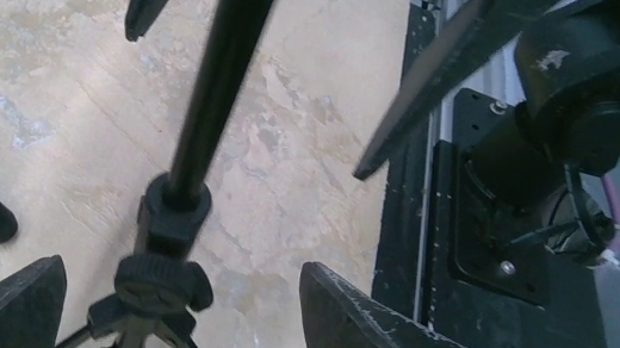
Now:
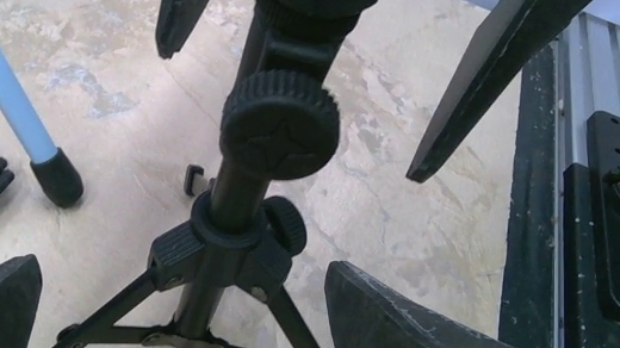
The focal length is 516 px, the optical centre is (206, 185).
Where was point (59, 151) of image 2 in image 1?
out of view
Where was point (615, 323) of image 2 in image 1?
[458, 282]
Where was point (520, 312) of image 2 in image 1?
[391, 278]
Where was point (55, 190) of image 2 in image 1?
out of view
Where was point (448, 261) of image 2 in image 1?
[333, 246]
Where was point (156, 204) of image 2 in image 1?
[84, 228]
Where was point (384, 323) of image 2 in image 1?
on the gripper
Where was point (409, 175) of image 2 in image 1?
moved
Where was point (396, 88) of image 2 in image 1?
[292, 82]
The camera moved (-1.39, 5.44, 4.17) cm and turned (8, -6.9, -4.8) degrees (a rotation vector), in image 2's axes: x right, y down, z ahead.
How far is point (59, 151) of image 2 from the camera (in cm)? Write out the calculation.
Same point in image 1: out of view, so can't triangulate
Estimated depth ≈ 24.4 cm
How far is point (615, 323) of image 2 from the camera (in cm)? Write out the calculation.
Same point in image 1: (458, 282)
Lens distortion: small
With the camera's turn undone = (458, 282) rotated by (-8, 6.9, 4.8) degrees = (540, 395)
Disparity in x = 540 - 615 = -75 px
Pixels from centre = 540 - 206 = 334 px
Depth = (focal length × move right - pixels from centre × move ahead) / disparity = (516 × (-1.39) - 334 × 4.17) / (-75) = (-717.24 - 1392.78) / (-75) = -2110.02 / (-75) = 28.1 cm
